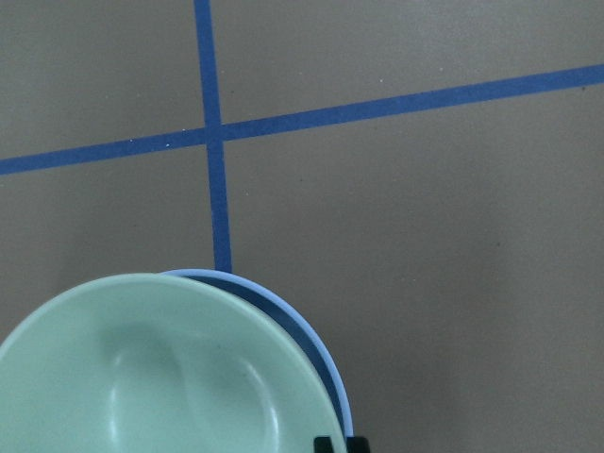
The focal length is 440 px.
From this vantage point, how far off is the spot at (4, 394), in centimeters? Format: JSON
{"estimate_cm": 18}

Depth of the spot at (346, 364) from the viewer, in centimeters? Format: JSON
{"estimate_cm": 23}

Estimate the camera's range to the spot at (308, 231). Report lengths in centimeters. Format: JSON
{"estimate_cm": 24}

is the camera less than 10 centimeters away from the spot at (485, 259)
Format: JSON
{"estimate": false}

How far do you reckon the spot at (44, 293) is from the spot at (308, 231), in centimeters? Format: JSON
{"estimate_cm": 16}

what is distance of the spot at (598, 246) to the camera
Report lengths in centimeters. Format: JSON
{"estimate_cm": 22}

